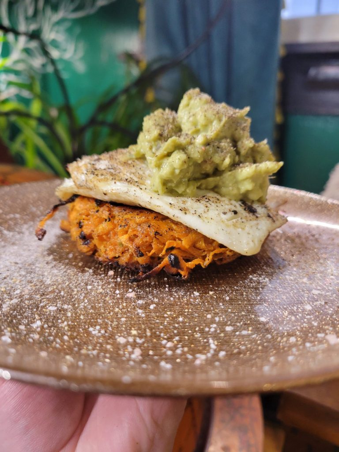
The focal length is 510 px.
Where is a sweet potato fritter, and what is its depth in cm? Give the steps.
Pixel: (140, 238)
Endpoints: (62, 220), (234, 258)
Size in the image = sqrt((234 - 62)^2 + (258 - 220)^2) = 176 px
True size: about 8.0 cm
Distance from the camera = focal length * true size / size in the image = 510 * 8.0 / 176 = 23.2 cm
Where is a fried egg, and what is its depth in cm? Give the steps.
Pixel: (184, 210)
Endpoints: (69, 167), (269, 232)
Size in the image = sqrt((269 - 69)^2 + (232 - 167)^2) = 210 px
True size: about 9.6 cm
Distance from the camera = focal length * true size / size in the image = 510 * 9.6 / 210 = 23.3 cm
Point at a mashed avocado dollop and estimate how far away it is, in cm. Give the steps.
Pixel: (205, 151)
Endpoints: (141, 132), (276, 171)
Size in the image = sqrt((276 - 141)^2 + (171 - 132)^2) = 141 px
True size: about 6.5 cm
Distance from the camera = focal length * true size / size in the image = 510 * 6.5 / 141 = 23.5 cm
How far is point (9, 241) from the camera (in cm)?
25.8
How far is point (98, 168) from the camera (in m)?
0.245
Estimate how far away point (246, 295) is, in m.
0.212
